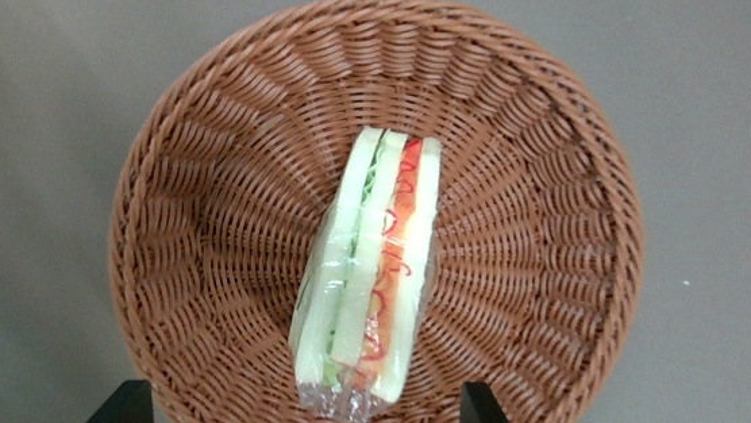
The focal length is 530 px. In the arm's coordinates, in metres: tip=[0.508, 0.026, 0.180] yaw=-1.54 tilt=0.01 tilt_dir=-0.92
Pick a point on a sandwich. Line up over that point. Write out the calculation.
Sandwich: pixel (365, 276)
Going straight down, the gripper lands at: (319, 317)
Gap right in the image ≈ 0.021 m
Gap up in the image ≈ 0.013 m
Image right, in the arm's axes = (cos(yaw), sin(yaw)) = (cos(-1.54), sin(-1.54)) = (0.031, -1.000)
Image up, in the arm's axes = (-sin(yaw), cos(yaw)) = (1.000, 0.031)
Move = gap right × image right + gap up × image up = 0.021 × (0.031, -1.000) + 0.013 × (1.000, 0.031) = (0.014, -0.021) m
New position = tip + move = (0.508, 0.026) + (0.014, -0.021) = (0.522, 0.005) m
Distance to move = √(0.014² + (-0.021)²) = 0.025 m
Already lined up (within 0.02 m)? 0.025 ≥ 0.02, so no
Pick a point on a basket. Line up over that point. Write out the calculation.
Basket: pixel (212, 202)
Going straight down, the gripper lands at: (319, 317)
Gap right in the image ≈ -0.070 m
Gap up in the image ≈ 0.039 m
Image right, in the arm's axes = (cos(yaw), sin(yaw)) = (cos(-1.54), sin(-1.54)) = (0.031, -1.000)
Image up, in the arm's axes = (-sin(yaw), cos(yaw)) = (1.000, 0.031)
Move = gap right × image right + gap up × image up = -0.070 × (0.031, -1.000) + 0.039 × (1.000, 0.031) = (0.037, 0.071) m
New position = tip + move = (0.508, 0.026) + (0.037, 0.071) = (0.545, 0.097) m
Distance to move = √(0.037² + 0.071²) = 0.080 m
Already lined up (within 0.02 m)? 0.080 ≥ 0.02, so no
